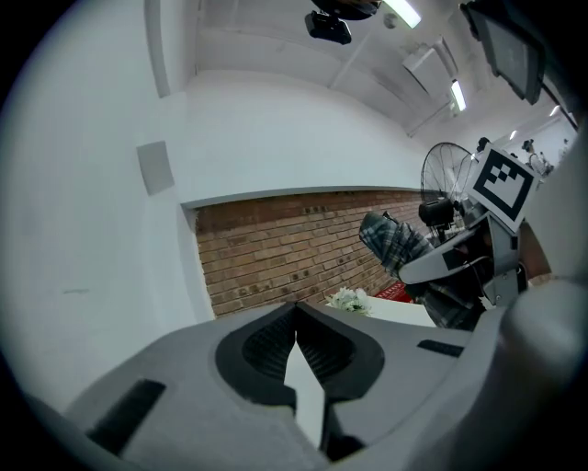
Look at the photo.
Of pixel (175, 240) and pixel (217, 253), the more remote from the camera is pixel (217, 253).
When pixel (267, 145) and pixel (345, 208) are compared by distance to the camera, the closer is pixel (267, 145).
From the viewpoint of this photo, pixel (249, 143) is 76.0 cm away.
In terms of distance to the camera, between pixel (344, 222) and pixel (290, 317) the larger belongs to pixel (344, 222).
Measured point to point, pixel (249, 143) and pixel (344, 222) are 89.6 cm apart.
